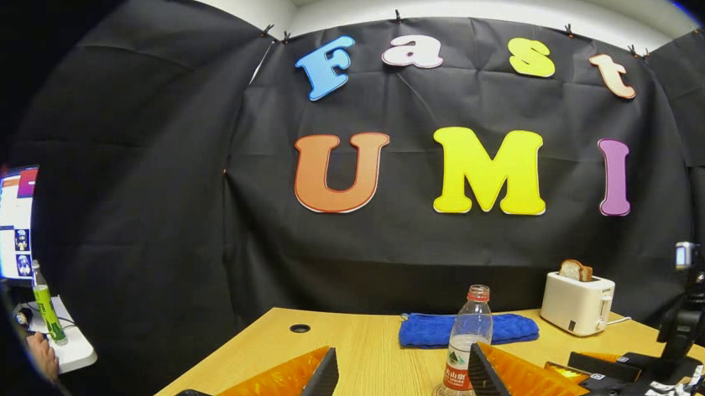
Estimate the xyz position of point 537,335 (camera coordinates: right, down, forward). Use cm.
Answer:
(39.3, 32.9, 40.4)

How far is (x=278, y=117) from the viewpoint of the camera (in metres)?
0.852

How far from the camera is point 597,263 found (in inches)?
21.19

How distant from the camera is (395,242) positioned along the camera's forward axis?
69.9cm

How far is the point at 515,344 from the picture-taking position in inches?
15.92

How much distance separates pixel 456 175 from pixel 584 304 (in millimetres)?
507

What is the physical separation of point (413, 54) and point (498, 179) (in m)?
0.588

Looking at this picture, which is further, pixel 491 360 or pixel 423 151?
pixel 423 151

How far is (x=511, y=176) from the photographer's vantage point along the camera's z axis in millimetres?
659

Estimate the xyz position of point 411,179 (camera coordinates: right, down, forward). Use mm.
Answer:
(162, -62, 733)

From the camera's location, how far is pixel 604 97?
21.79 inches

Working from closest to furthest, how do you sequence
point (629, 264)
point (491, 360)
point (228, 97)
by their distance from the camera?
point (491, 360), point (629, 264), point (228, 97)

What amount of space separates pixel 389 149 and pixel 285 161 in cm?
31.4

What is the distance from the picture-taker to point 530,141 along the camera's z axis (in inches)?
25.92

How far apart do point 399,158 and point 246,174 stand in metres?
0.473

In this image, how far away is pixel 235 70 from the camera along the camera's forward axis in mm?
812

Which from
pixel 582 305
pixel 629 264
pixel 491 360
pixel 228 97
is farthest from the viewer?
pixel 228 97

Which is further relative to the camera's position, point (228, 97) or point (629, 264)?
point (228, 97)

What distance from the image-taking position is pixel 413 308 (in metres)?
0.667

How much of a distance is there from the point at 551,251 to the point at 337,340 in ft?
2.083

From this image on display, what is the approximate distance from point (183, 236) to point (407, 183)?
0.661m

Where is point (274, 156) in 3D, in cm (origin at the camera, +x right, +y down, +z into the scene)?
(-25.0, -15.3, 81.9)

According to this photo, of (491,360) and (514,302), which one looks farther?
(514,302)
